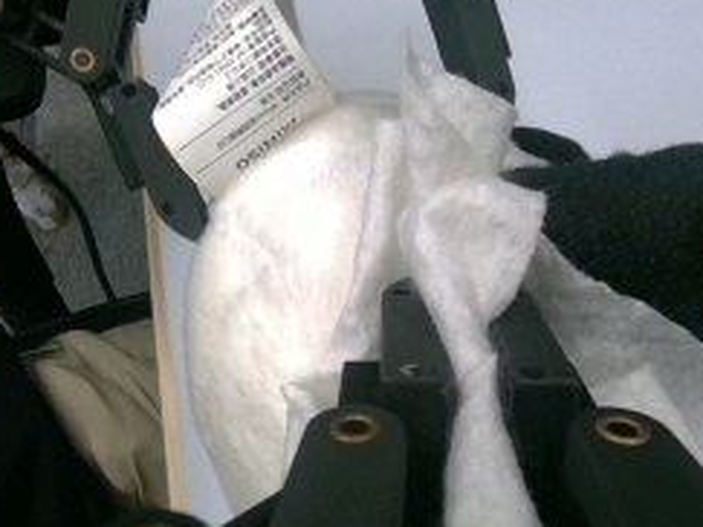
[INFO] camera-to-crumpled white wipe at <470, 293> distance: 3.6 inches.
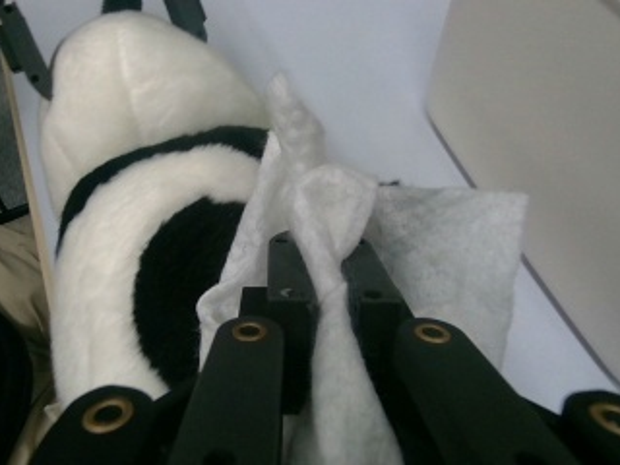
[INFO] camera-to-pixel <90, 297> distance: 5.4 inches.
